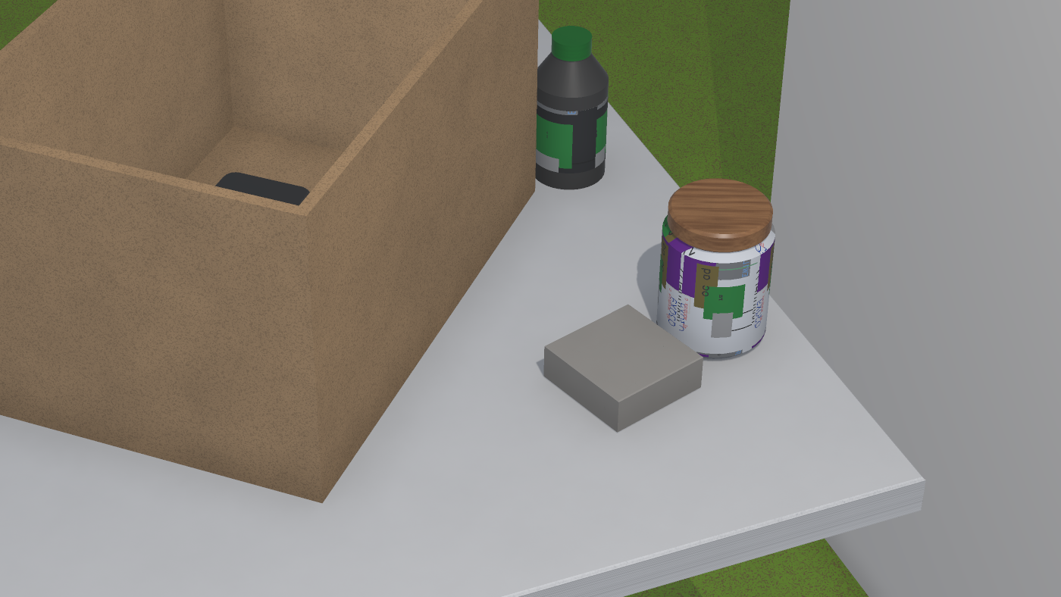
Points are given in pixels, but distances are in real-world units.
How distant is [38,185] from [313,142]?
1.372 feet

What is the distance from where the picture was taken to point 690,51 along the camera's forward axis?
3.049m

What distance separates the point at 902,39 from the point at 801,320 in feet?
1.316

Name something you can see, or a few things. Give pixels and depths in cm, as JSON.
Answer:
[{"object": "jar", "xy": [716, 267], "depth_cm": 143.9}]

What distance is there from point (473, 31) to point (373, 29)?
7.64 inches

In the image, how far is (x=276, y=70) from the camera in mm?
1669

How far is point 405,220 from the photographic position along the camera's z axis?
54.96 inches

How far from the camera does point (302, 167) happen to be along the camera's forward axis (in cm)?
167.2

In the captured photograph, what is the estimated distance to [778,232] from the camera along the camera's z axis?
219.4 centimetres

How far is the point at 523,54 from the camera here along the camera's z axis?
5.088 feet

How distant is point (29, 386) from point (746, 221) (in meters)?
0.482

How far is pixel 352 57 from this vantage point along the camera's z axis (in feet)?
5.366

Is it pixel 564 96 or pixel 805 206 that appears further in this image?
pixel 805 206

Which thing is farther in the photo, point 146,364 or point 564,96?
point 564,96

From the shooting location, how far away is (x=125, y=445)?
1.407 metres

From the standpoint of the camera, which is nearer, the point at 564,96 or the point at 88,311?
the point at 88,311

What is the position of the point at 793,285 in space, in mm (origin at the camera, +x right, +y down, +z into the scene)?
(265, -13, 2190)

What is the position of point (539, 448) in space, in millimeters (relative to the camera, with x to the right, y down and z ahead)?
(6, 98, 1416)
